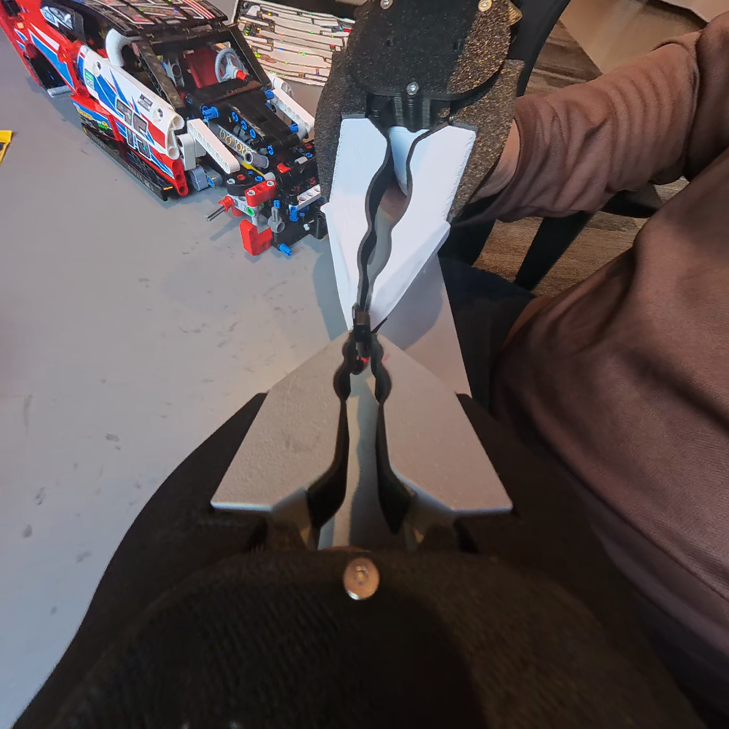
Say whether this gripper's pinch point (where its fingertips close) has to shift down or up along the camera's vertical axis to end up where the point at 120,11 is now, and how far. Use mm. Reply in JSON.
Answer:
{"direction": "up", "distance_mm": 199}

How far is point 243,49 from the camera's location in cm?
21.4

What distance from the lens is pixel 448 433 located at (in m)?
0.082

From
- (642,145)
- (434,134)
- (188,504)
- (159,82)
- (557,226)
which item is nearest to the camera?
(188,504)

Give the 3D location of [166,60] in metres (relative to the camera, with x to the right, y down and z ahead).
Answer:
(-0.141, -0.217, 0.219)

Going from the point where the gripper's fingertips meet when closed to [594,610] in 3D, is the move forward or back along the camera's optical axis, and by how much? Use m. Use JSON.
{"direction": "back", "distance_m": 0.103}

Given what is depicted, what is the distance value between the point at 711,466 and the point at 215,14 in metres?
0.406

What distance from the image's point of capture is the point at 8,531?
123 millimetres

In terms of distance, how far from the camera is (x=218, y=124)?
8.21 inches

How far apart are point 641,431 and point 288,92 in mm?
337

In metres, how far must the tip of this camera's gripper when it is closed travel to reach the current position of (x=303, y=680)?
0.126

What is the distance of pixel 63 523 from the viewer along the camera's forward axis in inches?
5.03

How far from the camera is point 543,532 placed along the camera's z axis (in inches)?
2.36

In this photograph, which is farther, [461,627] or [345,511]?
[345,511]

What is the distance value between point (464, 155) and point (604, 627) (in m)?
0.161

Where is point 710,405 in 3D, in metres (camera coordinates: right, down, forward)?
(0.184, 0.022, 0.163)

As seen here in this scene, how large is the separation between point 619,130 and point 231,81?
301mm

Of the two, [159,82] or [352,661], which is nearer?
[352,661]

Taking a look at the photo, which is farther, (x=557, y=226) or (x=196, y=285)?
(x=557, y=226)

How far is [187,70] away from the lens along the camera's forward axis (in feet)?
0.752

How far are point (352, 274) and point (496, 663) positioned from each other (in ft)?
0.448

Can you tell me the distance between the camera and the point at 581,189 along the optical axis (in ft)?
0.907

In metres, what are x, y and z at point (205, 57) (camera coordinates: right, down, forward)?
(-0.120, -0.232, 0.230)

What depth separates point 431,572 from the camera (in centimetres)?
5.1

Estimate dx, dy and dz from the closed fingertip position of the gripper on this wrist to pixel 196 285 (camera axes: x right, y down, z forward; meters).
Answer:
(-0.105, -0.034, 0.040)

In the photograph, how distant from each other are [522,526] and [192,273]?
0.215 m

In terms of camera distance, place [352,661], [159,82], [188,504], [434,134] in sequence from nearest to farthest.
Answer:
[352,661]
[188,504]
[434,134]
[159,82]
